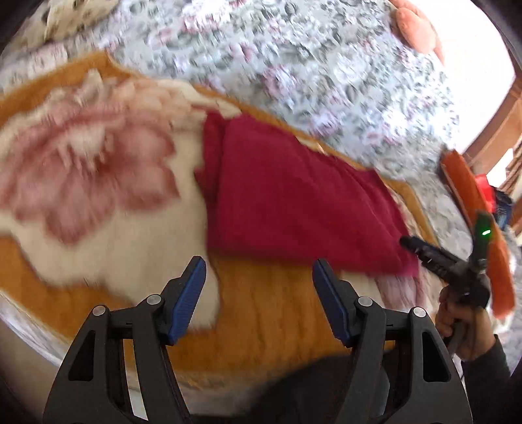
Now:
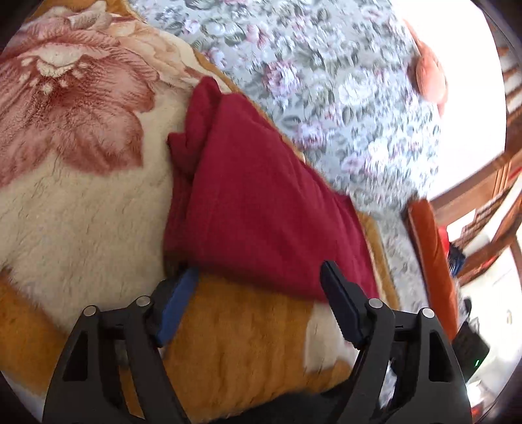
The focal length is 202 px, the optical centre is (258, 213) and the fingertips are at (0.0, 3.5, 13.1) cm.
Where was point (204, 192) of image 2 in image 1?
[226, 205]
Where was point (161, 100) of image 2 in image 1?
[179, 144]
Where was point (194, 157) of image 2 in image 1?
[215, 181]
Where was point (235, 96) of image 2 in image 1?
[236, 119]
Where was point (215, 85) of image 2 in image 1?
[219, 115]
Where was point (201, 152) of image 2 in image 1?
[219, 176]
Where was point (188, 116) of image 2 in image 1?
[203, 149]
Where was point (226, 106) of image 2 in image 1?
[231, 131]
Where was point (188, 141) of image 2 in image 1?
[207, 170]
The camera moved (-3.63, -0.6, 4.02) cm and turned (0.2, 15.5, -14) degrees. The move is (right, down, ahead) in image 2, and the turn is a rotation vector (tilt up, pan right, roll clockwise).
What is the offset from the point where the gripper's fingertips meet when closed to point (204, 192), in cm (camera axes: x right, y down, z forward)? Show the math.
Same point in image 1: (226, 205)
Lens distortion: small
With the camera's turn undone = (226, 205) rotated by (-0.2, -15.5, 14) degrees = (170, 190)
Shift in x = 170 - 204 = -34 px
Pixels from centre = 170 - 258 = -88 px
Depth = (focal length * move right - pixels from centre * move ahead) / shift = (202 * (-3.63) - (-88) * 4.02) / (-34) = (-733.26 - (-353.76)) / (-34) = -379.5 / (-34) = 11.2 cm
Right of the camera = (x - centre x) * depth / focal length = (204 - 258) * 11.2 / 202 = -3.0 cm
Down from the camera = (y - centre y) * depth / focal length = (192 - 213) * 11.2 / 202 = -1.2 cm
Offset = (right, down, depth) - fingertips = (-3.0, -1.2, 11.2) - (0.0, 3.5, 13.1) = (-3.0, -4.7, -1.9) cm
If I closed now, would that point be between the fingertips? no
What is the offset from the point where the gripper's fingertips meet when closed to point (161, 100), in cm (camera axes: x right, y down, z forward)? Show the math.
Same point in image 1: (179, 144)
Lens distortion: too large to triangulate
Depth ≈ 14.5 cm
Right of the camera ≈ -8.7 cm
Down from the camera ≈ -10.2 cm
Offset = (right, down, depth) - fingertips = (-8.7, -10.2, 14.5) - (0.0, 3.5, 13.1) = (-8.7, -13.7, 1.4) cm
If I closed now, would that point be between the fingertips? no
